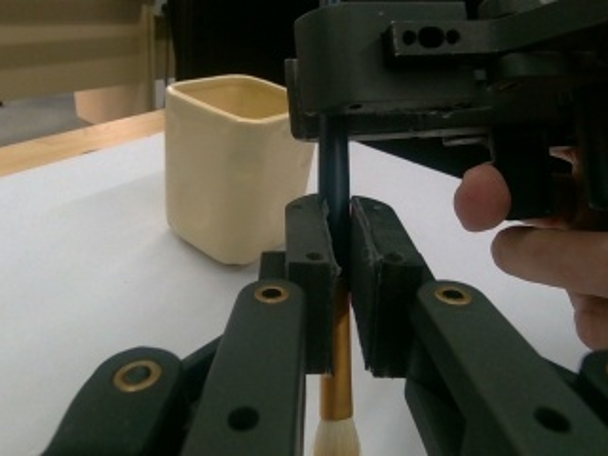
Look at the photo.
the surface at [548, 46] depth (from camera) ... 9.8 centimetres
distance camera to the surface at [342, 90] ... 9.5 centimetres
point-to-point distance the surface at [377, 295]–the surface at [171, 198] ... 23.6 centimetres
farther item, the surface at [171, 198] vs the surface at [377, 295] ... The surface at [171, 198]
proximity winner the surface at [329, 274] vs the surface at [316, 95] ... The surface at [329, 274]
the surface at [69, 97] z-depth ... 228.3 centimetres
